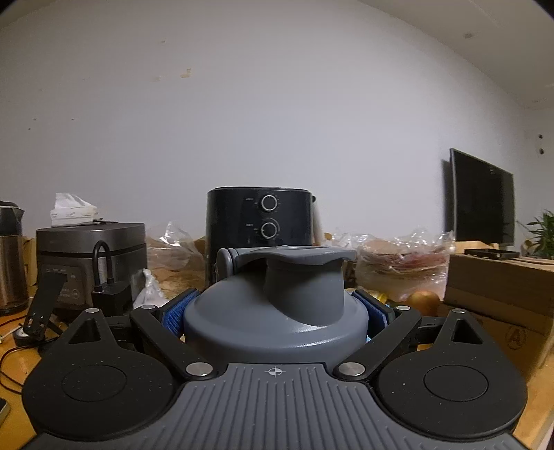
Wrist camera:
Seen from the camera, the grey lid near [277, 304] lies at a depth of 9cm.
Point [196, 92] sits 90cm from the camera.
Point [417, 190] is more remote from the camera than point [408, 356] by 112cm.
